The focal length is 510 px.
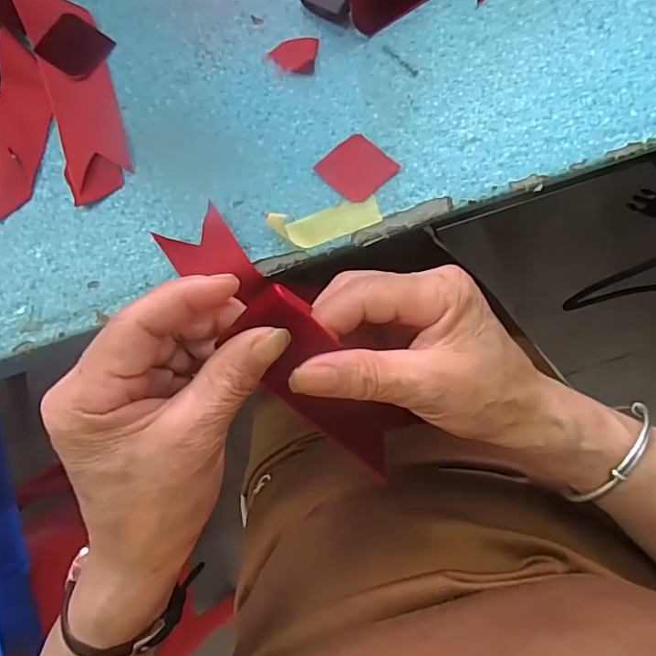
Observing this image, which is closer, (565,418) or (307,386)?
(307,386)

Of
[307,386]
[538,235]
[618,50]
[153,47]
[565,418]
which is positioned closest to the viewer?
[307,386]

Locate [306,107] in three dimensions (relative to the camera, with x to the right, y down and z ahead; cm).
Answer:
(-1.3, -12.9, 29.2)

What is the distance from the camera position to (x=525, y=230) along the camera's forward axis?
929 mm

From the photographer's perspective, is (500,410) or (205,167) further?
(205,167)

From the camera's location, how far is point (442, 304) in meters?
0.218

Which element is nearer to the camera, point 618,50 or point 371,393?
point 371,393

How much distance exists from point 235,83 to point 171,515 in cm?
23.8

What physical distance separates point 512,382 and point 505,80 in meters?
0.173

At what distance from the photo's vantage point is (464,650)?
206 mm

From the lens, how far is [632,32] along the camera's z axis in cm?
26.9

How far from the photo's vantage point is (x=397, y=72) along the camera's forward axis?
0.286m

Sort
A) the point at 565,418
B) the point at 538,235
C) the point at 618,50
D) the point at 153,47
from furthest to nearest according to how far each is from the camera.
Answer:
the point at 538,235, the point at 153,47, the point at 618,50, the point at 565,418

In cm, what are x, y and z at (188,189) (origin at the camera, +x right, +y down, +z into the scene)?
(-8.2, -8.3, 30.1)

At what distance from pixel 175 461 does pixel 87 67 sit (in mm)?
254

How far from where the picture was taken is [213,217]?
294 millimetres

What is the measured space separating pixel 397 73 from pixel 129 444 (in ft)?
0.784

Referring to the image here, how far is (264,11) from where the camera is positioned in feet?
0.970

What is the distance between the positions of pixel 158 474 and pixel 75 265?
172mm

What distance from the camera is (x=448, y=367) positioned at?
21.5cm

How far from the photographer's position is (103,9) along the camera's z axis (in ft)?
1.014

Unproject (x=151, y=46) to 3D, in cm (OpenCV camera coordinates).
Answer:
(-10.7, -17.2, 30.5)

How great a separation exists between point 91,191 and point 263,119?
11.2cm
